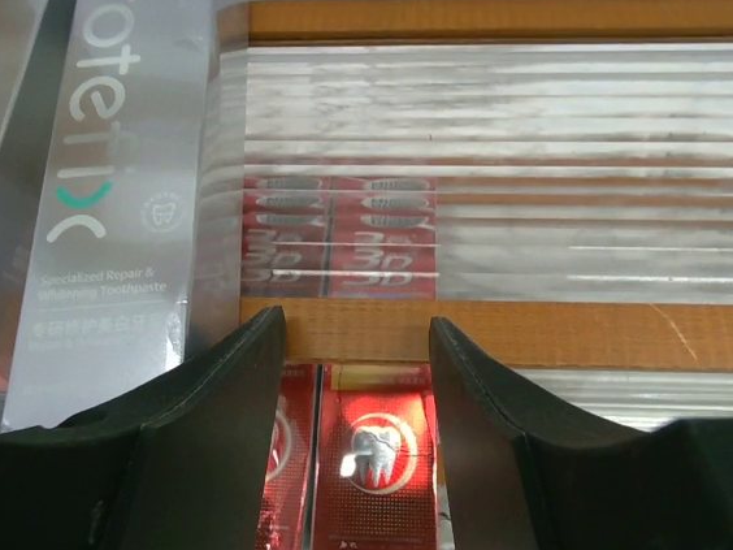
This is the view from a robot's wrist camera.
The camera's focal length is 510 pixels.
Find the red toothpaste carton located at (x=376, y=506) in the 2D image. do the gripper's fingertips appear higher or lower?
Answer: In the 2D image, the gripper's fingertips appear higher than the red toothpaste carton located at (x=376, y=506).
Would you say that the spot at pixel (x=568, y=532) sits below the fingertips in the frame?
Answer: Yes.
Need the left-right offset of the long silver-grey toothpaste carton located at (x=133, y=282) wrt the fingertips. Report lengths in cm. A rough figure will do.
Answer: Just about 5 cm left.
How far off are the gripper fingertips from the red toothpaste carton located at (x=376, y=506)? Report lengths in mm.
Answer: 115 mm from the fingertips.
